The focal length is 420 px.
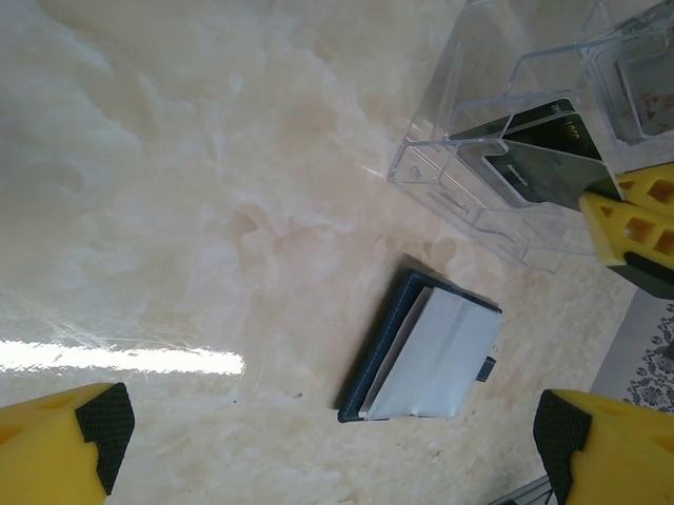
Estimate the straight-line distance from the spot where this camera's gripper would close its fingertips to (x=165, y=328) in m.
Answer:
0.10

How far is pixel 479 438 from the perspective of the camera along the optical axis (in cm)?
43.5

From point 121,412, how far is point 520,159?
199 millimetres

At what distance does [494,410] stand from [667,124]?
0.32 m

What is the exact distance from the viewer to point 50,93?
0.12 m

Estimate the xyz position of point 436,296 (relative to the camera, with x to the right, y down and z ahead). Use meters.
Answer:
(0.066, 0.025, 0.258)

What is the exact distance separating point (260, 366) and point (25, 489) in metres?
0.15

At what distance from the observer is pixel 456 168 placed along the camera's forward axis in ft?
0.85

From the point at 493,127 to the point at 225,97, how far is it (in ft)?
0.39

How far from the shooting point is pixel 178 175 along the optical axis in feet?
0.50

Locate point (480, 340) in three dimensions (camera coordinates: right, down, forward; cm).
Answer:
(12.0, 6.7, 32.9)

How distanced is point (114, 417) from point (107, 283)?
0.246ft

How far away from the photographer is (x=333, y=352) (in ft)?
0.79

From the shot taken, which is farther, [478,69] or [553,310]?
[553,310]

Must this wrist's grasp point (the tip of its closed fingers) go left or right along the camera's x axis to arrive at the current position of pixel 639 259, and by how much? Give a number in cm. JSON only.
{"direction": "right", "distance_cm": 13.4}

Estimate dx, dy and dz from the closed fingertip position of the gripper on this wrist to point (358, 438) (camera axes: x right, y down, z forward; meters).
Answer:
(0.019, 0.093, 0.194)

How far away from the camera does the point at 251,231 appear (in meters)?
0.18

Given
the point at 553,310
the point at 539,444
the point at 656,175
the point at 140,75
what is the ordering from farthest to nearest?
the point at 553,310 > the point at 656,175 > the point at 140,75 > the point at 539,444

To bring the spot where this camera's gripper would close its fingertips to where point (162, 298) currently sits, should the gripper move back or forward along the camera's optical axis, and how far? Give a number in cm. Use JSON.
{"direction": "forward", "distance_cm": 7.1}

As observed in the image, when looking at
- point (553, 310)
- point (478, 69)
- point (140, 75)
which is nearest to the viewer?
point (140, 75)

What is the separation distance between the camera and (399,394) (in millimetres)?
282

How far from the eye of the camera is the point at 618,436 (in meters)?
0.07

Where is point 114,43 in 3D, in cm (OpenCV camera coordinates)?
(-6.7, -6.6, 12.8)

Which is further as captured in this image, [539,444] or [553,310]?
[553,310]

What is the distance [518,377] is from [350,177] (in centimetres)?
36.0

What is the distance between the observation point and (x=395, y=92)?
20.7 centimetres
